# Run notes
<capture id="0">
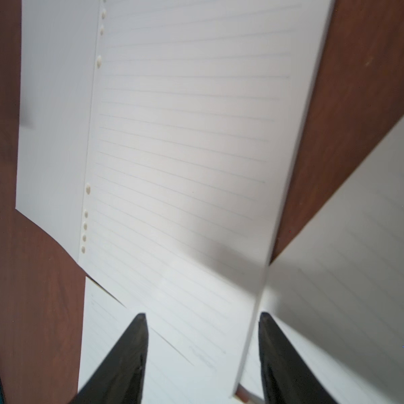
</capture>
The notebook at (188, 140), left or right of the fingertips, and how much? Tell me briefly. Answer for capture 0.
0.011 m left to line up with the notebook at (188, 140).
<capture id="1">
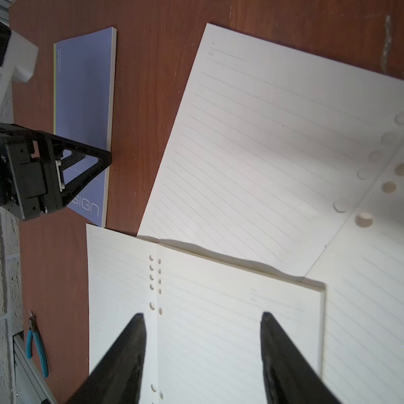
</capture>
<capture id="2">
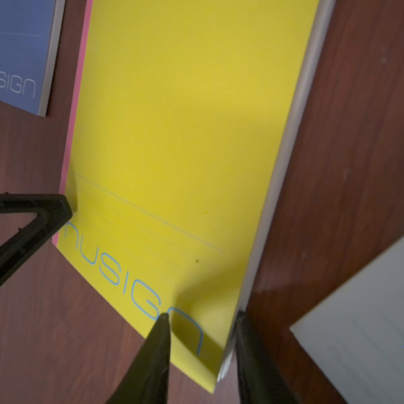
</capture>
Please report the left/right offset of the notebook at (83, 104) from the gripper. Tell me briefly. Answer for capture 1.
Close to 0.163 m left.
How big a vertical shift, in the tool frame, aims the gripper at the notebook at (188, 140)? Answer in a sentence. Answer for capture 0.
That's 0.061 m up, gripper frame.
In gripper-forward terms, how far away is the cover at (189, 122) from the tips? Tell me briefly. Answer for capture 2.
The cover at (189, 122): 0.038 m.
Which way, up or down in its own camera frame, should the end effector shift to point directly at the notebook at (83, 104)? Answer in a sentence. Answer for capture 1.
I'd say up.
